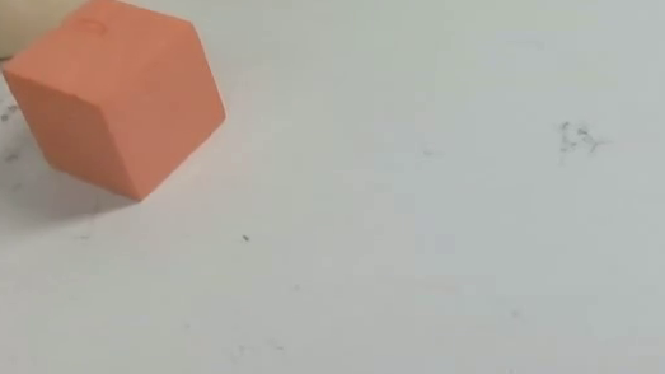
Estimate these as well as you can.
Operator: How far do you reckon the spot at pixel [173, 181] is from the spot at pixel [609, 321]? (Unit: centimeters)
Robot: 12.7 centimeters
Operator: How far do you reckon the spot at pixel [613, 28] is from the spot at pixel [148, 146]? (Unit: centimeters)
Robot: 13.6 centimeters
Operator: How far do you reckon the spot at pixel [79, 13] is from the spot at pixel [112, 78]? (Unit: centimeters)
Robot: 3.3 centimeters
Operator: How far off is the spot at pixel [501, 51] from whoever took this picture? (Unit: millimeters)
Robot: 335 millimeters
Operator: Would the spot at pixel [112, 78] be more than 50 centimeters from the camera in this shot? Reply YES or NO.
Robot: NO
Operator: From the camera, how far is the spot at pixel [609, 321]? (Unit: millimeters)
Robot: 263 millimeters
